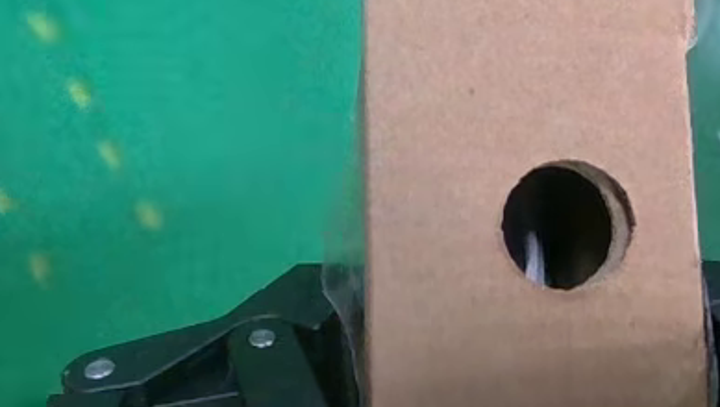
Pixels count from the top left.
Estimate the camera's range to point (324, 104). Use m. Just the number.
0.634

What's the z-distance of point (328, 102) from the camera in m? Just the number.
0.634

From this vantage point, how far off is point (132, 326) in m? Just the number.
0.586

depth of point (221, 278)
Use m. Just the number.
0.601

